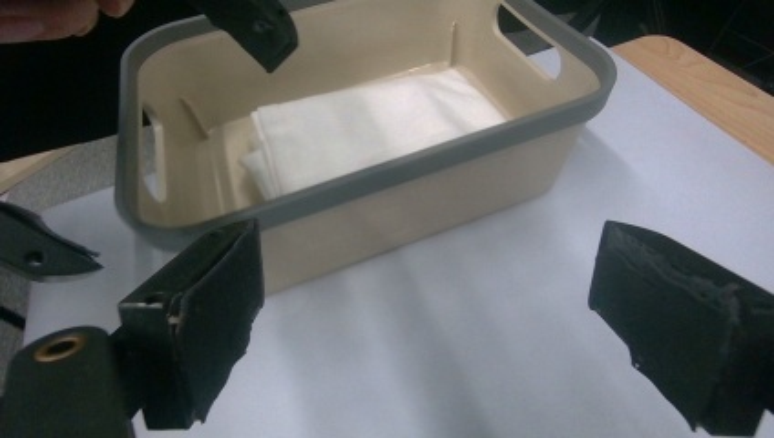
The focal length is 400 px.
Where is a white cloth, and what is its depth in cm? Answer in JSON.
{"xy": [334, 132], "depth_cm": 28.1}
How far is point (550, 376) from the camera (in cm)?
20.6
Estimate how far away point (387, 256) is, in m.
0.255
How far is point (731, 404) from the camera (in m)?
0.063
